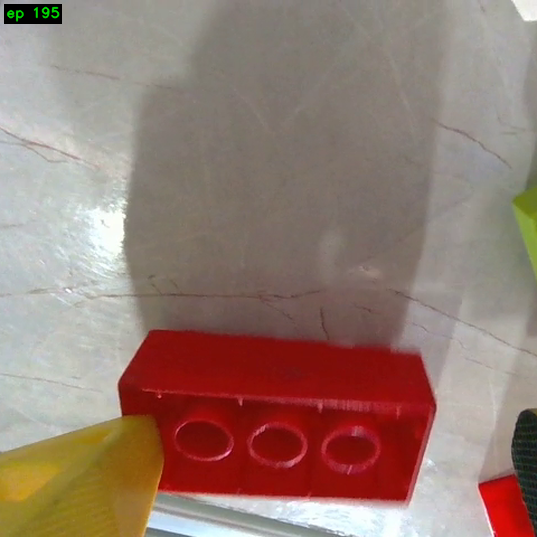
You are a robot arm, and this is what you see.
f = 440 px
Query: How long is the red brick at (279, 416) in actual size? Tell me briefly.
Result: I make the red brick at (279, 416) about 6.6 cm.
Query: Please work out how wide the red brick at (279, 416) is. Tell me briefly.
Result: Something like 3.5 cm.
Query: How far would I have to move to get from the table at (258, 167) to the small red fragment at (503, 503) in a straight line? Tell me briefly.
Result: It comes to 12.5 cm.
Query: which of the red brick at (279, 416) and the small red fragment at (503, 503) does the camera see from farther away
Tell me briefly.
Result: That would be the small red fragment.
